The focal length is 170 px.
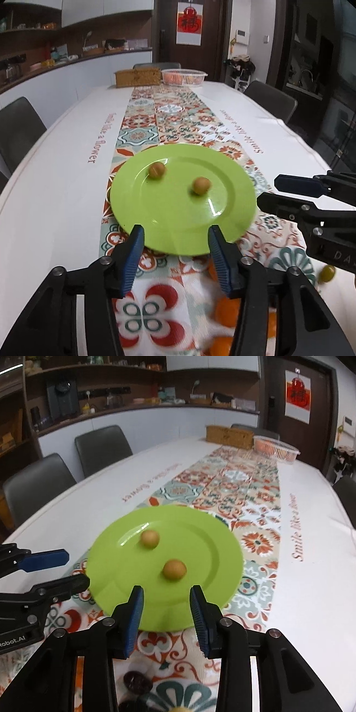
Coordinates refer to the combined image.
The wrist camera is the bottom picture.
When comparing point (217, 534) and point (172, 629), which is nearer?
point (172, 629)

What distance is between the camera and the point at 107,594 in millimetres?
180

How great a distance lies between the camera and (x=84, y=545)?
0.863ft

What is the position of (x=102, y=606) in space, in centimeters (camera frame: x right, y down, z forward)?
(-8.4, 8.1, 16.4)

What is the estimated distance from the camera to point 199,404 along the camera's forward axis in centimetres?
148.2

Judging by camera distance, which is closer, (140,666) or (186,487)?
(140,666)

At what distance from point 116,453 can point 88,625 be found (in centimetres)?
107.3

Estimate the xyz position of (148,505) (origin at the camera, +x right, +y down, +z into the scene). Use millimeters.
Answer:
(-62, -60, 347)

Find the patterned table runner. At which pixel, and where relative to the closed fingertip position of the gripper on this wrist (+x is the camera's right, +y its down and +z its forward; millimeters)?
(246, 488), offset (190, -168, 285)

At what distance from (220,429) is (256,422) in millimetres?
995

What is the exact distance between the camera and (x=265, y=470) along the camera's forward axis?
1.739 feet

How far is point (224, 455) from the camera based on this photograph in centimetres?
63.2

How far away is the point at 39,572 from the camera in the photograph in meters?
0.22

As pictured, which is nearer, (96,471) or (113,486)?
(113,486)

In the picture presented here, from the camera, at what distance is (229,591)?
179 millimetres

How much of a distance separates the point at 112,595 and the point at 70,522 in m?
0.24

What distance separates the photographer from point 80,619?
167mm

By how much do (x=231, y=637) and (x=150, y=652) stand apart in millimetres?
126
